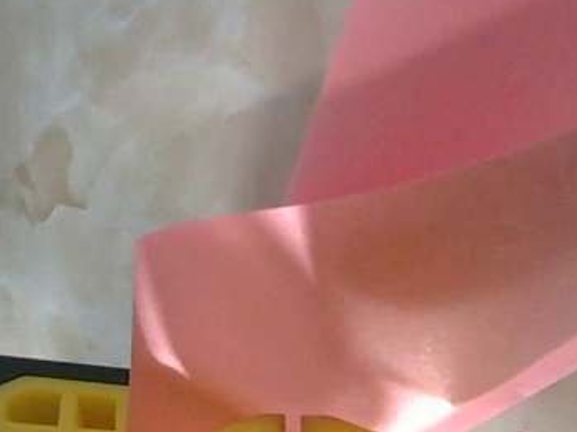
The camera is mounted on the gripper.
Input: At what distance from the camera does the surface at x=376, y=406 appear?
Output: 0.113 m.
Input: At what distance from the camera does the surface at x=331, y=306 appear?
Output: 0.112 m.
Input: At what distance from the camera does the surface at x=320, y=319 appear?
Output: 0.113 m.
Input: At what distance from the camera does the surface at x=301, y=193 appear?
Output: 0.125 m.
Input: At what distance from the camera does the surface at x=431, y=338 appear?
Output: 0.104 m.
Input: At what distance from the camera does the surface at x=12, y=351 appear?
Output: 0.231 m.
